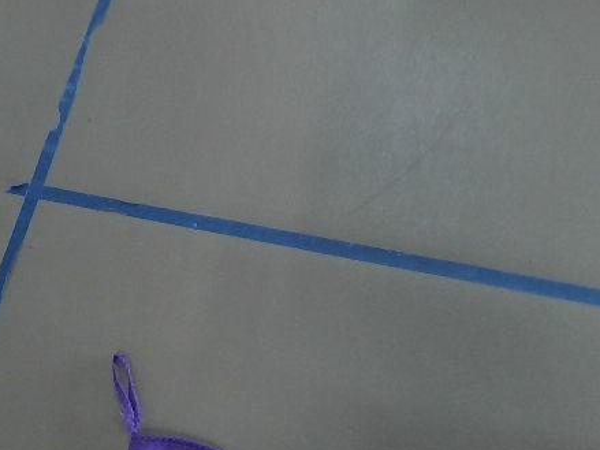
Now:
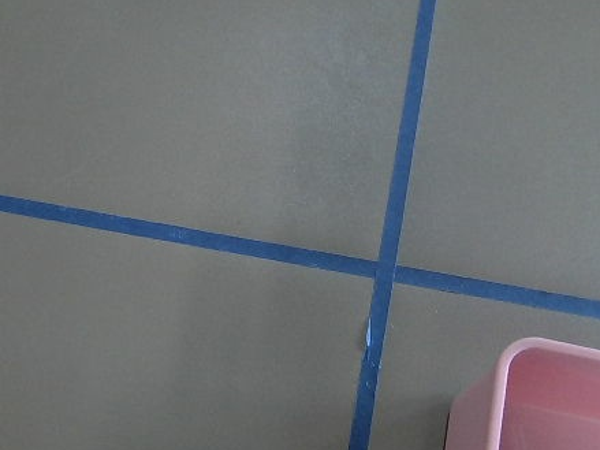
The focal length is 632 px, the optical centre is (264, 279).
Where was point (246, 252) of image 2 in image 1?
[540, 291]
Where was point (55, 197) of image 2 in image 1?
[340, 234]
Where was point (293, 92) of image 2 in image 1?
[574, 130]
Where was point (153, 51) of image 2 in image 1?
[426, 90]
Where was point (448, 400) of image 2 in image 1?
out of view
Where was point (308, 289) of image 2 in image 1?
out of view
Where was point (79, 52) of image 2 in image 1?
[352, 92]
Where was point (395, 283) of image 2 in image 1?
out of view
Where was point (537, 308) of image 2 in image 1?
out of view
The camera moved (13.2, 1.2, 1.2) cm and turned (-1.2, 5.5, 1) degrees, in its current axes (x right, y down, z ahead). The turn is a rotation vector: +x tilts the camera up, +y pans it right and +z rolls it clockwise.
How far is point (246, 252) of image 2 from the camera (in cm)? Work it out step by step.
Same point in image 1: (540, 291)
Lens distortion: small
With the camera's turn undone = (540, 291) rotated by (1.2, -5.5, -1) degrees = (470, 273)
Disparity in x = 470 − 246 = 224 px
Pixels from centre = 470 − 264 = 206 px
Depth = (focal length × move right − pixels from centre × move ahead) / disparity = (632 × 13.2 − 206 × 1.2) / 224 = (8342.4 − 247.2) / 224 = 8095.2 / 224 = 36.1 cm
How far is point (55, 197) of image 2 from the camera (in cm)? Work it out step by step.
Same point in image 1: (340, 234)
Lens distortion: small
With the camera's turn undone = (340, 234) rotated by (1.2, -5.5, -1) degrees = (278, 220)
Disparity in x = 278 − 55 = 223 px
Pixels from centre = 278 − 264 = 14 px
Depth = (focal length × move right − pixels from centre × move ahead) / disparity = (632 × 13.2 − 14 × 1.2) / 223 = (8342.4 − 16.8) / 223 = 8325.6 / 223 = 37.3 cm
